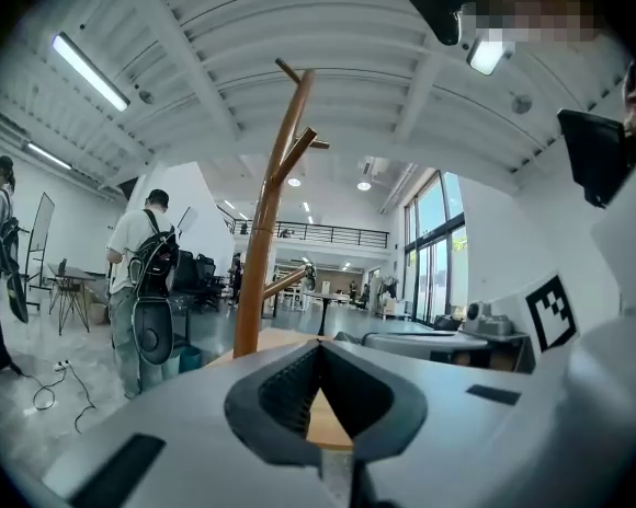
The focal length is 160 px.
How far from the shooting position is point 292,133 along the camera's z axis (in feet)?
0.85

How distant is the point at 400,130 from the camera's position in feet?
4.48

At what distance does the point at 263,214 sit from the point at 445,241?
5.00 metres

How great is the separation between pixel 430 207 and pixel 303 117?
4.67m

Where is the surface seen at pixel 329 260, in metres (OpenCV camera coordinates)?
(0.428, 0.226, 6.133)

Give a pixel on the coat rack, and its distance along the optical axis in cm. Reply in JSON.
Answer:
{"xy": [261, 250], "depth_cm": 21.3}

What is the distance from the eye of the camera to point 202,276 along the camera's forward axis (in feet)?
10.05

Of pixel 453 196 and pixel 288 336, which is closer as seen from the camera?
pixel 288 336

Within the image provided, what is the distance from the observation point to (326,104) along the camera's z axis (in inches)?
53.40

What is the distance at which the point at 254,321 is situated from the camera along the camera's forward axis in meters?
0.20

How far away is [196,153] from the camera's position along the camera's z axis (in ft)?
5.89

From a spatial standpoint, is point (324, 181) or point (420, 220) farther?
point (324, 181)

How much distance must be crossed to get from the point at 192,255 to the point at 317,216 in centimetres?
458.1

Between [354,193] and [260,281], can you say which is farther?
[354,193]

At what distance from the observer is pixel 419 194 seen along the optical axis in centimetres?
497.9

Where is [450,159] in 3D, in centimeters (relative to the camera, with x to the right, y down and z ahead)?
(153.8, -111.8, 148.3)

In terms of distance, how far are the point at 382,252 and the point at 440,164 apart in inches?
176.41

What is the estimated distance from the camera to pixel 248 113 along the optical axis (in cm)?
148.0
